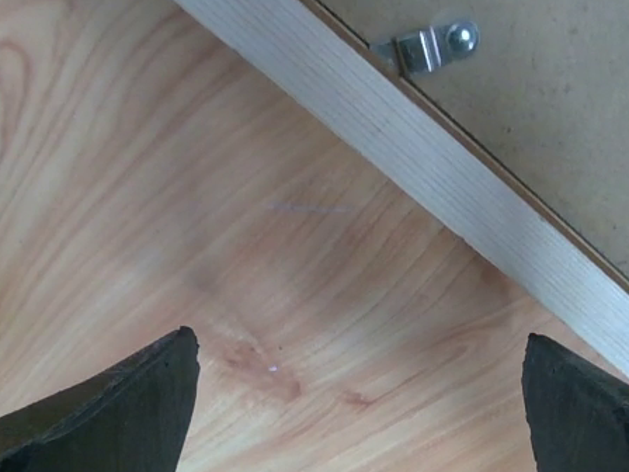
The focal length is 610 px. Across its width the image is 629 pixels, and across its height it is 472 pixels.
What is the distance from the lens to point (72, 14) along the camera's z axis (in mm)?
141

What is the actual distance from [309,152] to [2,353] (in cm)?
12.2

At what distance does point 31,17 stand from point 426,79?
89 mm

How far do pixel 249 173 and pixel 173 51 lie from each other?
0.105ft

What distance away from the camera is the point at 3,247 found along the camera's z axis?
0.575ft

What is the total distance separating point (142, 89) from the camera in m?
0.147

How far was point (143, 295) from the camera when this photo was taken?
0.573 ft

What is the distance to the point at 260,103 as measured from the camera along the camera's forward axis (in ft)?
0.468

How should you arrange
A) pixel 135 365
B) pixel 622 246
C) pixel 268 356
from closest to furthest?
pixel 135 365
pixel 622 246
pixel 268 356

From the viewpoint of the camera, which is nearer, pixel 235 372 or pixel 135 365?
pixel 135 365

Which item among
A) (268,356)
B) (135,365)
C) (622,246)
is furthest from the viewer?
(268,356)

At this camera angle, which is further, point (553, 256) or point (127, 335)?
point (127, 335)

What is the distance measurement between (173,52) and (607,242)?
11.1cm

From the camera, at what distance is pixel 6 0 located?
143 millimetres

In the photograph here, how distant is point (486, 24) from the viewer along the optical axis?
12.5cm

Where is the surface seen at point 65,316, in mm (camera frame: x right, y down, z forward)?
(-73, 24, 184)

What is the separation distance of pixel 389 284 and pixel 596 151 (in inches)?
2.35

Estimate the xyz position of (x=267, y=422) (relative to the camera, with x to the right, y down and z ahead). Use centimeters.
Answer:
(-1.5, 5.9, 19.0)

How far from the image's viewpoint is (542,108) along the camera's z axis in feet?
0.429

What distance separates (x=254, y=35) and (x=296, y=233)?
48 mm

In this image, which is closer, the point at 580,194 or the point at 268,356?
the point at 580,194

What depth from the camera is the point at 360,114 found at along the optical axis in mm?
139

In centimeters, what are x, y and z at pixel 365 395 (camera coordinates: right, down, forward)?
(1.5, 4.8, 17.8)
